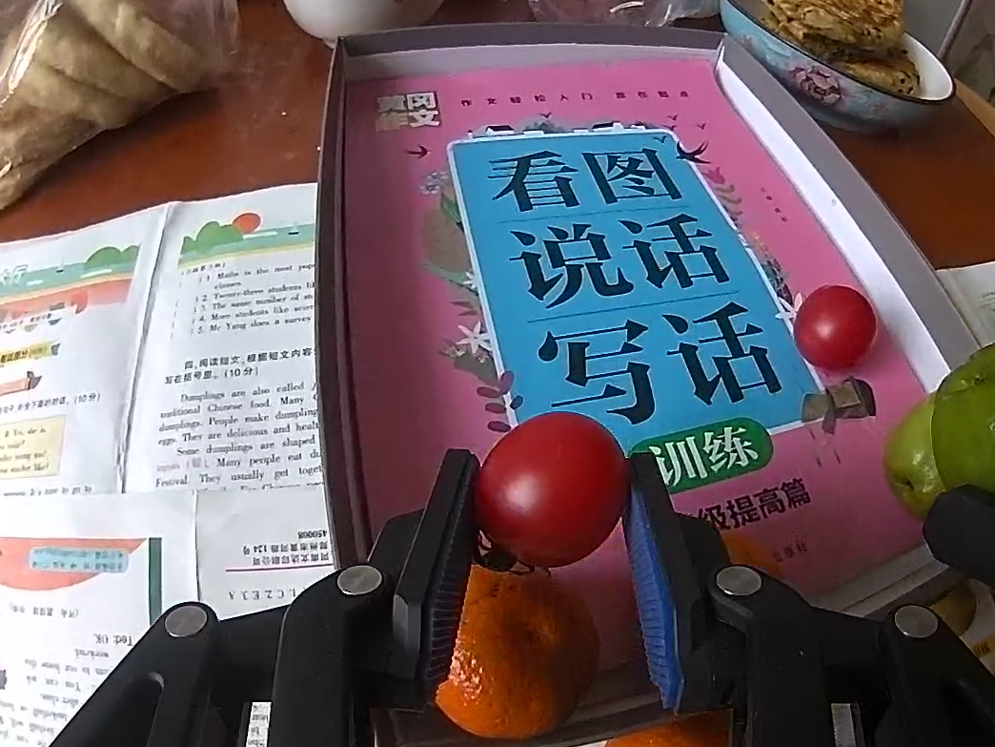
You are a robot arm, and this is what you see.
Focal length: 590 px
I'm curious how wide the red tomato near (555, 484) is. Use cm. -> Looks like 2.7 centimeters.
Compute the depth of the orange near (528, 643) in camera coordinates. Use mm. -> Close to 110 millimeters.
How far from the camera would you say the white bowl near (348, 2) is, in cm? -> Approximately 27.8 centimeters.
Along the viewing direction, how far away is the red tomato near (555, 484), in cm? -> Its depth is about 10.3 centimeters.
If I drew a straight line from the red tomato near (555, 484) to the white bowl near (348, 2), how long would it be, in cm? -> Around 29.2 centimeters.
